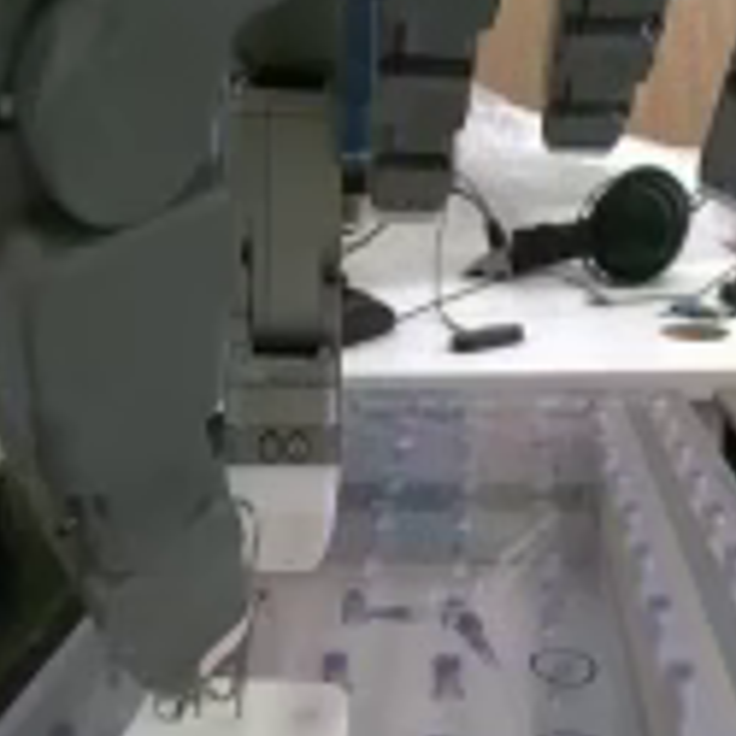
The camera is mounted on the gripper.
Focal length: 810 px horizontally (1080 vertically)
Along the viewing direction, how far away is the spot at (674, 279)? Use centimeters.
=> 88.7 cm or so.
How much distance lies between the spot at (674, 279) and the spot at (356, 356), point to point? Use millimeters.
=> Estimated: 409 mm.
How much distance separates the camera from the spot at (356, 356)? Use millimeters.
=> It's about 691 mm away.
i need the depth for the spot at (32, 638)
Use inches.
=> Around 7.1 in.
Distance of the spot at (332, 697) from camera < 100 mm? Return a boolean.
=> false
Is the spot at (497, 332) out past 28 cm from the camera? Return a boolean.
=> true
